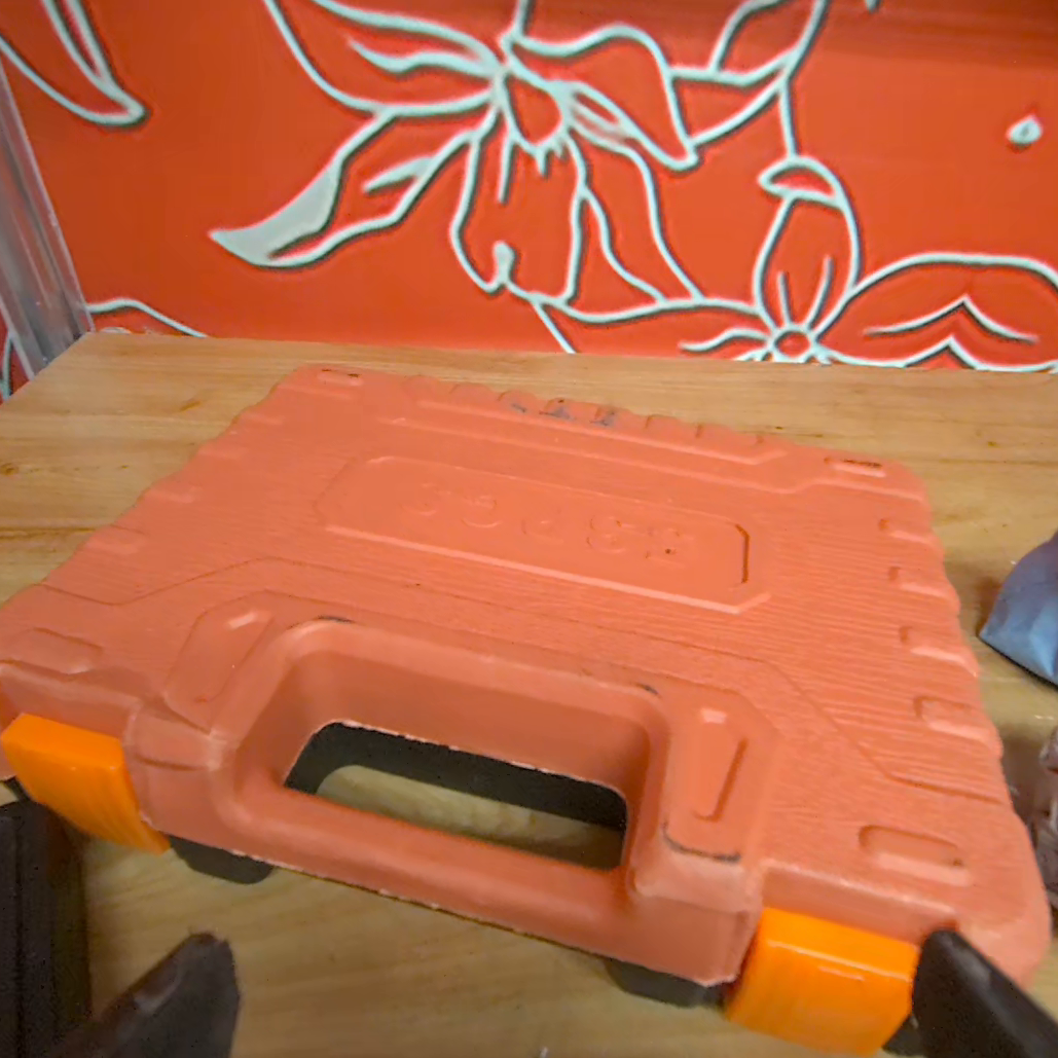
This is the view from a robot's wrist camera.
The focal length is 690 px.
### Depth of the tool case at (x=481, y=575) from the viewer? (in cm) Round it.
Depth: 20 cm.

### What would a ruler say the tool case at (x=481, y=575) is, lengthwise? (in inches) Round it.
About 10 in, I think.

